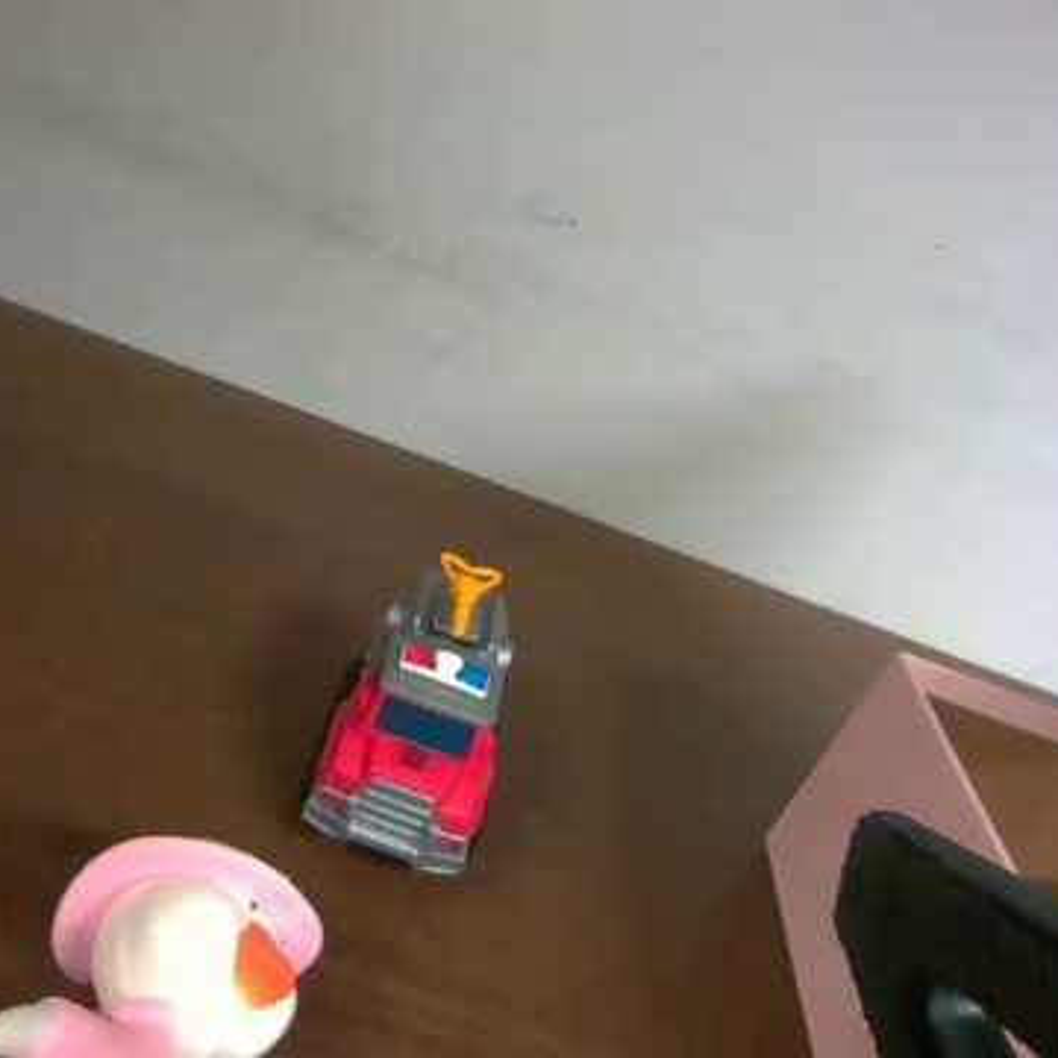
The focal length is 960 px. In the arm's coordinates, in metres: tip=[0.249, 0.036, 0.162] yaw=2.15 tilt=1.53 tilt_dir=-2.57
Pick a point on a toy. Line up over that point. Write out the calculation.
Toy: at (398, 792)
Going straight down, the gripper lands: below the picture
Error right in the picture ≈ 0.045 m
Error up in the picture ≈ 0.162 m
Picture right, in the arm's axes = (cos(yaw), sin(yaw)) = (cos(2.15), sin(2.15)) = (-0.547, 0.837)
Picture up, in the arm's axes = (-sin(yaw), cos(yaw)) = (-0.837, -0.547)
Move = error right × picture right + error up × picture up = 0.045 × (-0.547, 0.837) + 0.162 × (-0.837, -0.547) = (-0.160, -0.051) m
Target = tip + move = (0.249, 0.036) + (-0.160, -0.051) = (0.089, -0.015) m
Distance to move = √((-0.160)² + (-0.051)²) = 0.168 m
Lined up already (within 0.02 m)? 0.168 ≥ 0.02, so no
